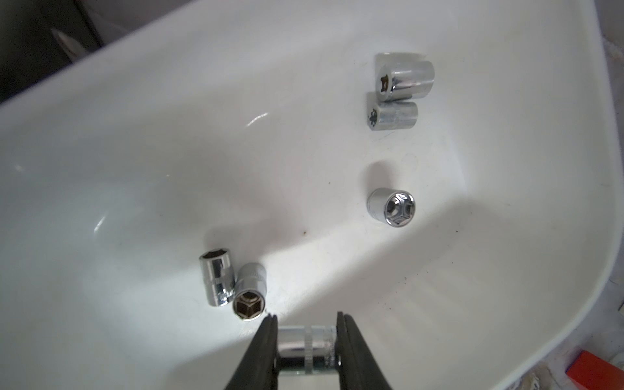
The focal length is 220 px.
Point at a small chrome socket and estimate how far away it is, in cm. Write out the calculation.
Position in the image: (391, 205)
Endpoints: (367, 203), (414, 211)
Size in pixels = √((414 − 367)² + (211 − 203)²) = 48 px
Physical size ≈ 2.6 cm
Distance = focal length × physical size / size in pixels = 220 × 2.6 / 48 = 11.9 cm
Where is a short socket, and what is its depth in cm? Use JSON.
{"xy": [404, 80], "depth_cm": 11.3}
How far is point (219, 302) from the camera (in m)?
0.114
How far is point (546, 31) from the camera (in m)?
0.082
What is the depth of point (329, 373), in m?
0.078
